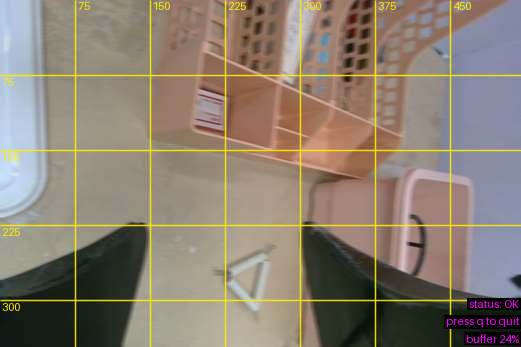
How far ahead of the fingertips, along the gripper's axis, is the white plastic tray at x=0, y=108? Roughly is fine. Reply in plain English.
Along the tool axis, the white plastic tray at x=0, y=108 sits beyond the tool tip by 10 centimeters.

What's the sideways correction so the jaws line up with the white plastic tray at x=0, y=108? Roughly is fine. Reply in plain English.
To be in line with the white plastic tray at x=0, y=108, the fingertips should slide 16 centimeters to the left.

